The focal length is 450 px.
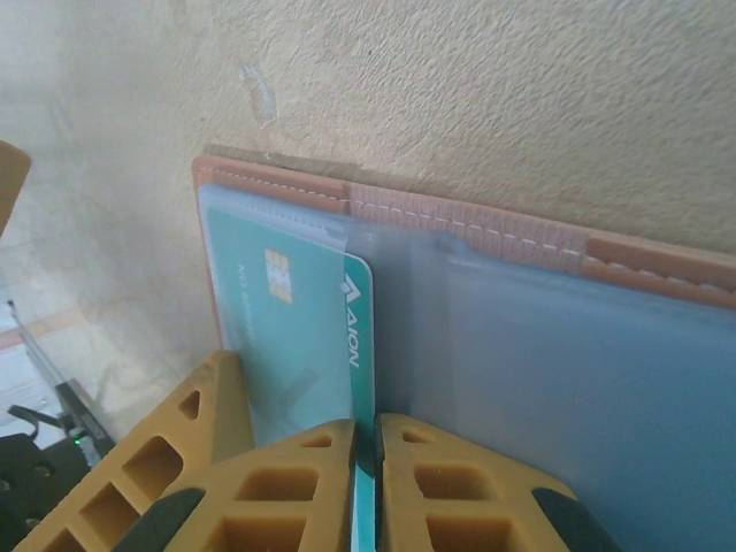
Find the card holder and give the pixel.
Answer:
(644, 380)

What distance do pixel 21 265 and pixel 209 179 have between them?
39.6 cm

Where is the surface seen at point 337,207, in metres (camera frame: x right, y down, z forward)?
(-0.006, -0.013, 0.092)

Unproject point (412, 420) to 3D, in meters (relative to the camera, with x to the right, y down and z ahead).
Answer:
(0.009, 0.028, 0.087)

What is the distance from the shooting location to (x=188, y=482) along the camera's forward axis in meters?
0.066

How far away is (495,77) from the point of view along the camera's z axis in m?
0.063

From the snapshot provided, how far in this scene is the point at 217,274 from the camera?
0.115 metres

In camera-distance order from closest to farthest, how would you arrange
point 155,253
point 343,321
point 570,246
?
point 570,246, point 343,321, point 155,253

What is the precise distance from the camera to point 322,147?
3.57 inches

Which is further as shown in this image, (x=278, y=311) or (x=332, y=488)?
(x=278, y=311)

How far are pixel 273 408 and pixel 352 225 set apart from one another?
59 mm

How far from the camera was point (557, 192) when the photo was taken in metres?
0.062

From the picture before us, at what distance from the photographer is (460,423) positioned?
0.079m

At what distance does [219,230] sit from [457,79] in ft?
0.218

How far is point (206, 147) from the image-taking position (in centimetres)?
12.1

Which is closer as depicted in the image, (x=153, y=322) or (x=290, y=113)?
(x=290, y=113)

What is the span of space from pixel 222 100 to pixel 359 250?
58 millimetres

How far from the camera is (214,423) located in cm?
10.5

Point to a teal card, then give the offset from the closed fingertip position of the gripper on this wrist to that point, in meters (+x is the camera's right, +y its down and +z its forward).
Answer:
(288, 311), offset (-0.017, -0.026, 0.003)

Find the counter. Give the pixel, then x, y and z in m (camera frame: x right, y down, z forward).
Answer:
(518,104), at (0.021, -0.023, 0.062)
